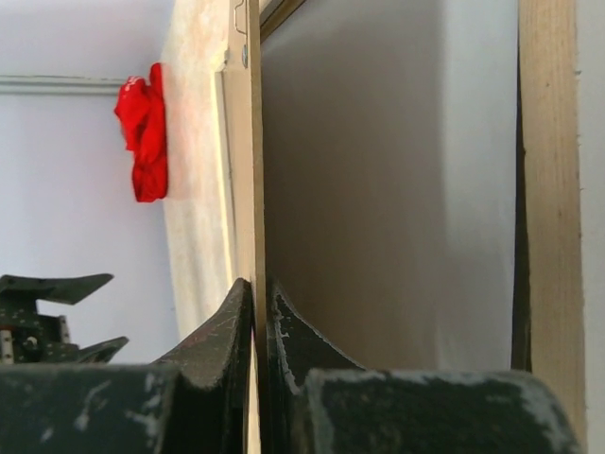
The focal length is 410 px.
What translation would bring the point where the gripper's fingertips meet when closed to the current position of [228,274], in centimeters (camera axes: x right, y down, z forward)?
(-7.1, 3.4, 32.3)

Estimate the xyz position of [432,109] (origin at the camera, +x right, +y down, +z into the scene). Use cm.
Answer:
(5.5, -5.0, 17.7)

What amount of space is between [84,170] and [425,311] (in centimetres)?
87.3

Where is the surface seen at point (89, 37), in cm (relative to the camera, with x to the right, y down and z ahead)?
(-38.3, -34.2, 70.6)

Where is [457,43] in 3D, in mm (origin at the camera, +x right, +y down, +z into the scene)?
(59, -71, 162)

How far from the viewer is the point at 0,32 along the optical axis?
65.1 centimetres

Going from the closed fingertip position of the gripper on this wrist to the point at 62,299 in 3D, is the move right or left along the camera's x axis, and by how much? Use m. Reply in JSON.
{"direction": "left", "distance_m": 0.290}

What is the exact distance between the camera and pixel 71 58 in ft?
2.506

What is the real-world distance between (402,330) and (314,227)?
97 mm

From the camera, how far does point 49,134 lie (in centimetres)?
83.6

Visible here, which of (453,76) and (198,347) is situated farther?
(453,76)

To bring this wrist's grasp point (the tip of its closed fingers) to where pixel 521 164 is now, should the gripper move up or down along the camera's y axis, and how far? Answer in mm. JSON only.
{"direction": "up", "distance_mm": 43}

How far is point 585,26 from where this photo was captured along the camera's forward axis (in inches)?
4.83

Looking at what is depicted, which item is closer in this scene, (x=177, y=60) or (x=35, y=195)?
(x=177, y=60)

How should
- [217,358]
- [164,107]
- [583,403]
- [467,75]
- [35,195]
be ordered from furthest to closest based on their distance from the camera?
[35,195]
[164,107]
[467,75]
[583,403]
[217,358]

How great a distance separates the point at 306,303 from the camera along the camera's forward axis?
0.299 metres

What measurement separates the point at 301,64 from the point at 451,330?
0.190 meters

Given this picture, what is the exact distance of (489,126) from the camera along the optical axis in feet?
0.503

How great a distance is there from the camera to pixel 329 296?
0.886ft

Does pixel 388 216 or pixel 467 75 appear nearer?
pixel 467 75

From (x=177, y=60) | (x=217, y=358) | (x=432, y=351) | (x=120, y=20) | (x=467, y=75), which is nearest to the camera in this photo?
(x=217, y=358)

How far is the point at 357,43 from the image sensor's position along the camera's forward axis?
217mm

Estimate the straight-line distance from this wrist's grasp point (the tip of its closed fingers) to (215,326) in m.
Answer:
0.052

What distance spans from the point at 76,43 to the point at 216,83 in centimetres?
45.7

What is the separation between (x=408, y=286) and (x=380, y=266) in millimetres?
22

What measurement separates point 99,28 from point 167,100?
0.167 metres

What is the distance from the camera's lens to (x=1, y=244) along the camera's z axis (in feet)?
2.558
